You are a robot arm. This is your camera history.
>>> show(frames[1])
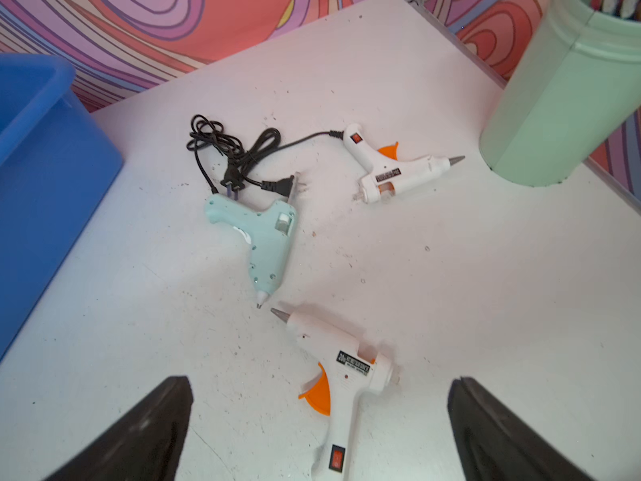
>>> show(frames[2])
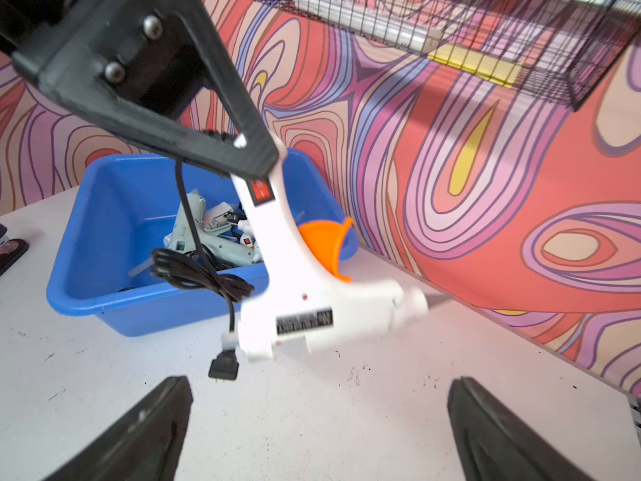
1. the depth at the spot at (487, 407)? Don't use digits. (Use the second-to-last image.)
Three inches
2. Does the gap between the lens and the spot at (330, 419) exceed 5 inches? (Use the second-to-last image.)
Yes
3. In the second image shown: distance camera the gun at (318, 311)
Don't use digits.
Five inches
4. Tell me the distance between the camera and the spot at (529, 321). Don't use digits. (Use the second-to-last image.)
Ten inches
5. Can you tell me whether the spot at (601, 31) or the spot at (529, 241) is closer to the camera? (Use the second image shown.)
The spot at (601, 31)
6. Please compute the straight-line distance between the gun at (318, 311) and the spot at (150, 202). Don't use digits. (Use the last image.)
Twenty-two inches
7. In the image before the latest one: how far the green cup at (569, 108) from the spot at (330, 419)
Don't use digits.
Thirteen inches
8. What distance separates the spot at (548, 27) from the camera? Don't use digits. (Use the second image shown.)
Thirteen inches
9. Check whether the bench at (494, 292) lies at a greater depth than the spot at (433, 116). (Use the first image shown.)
No
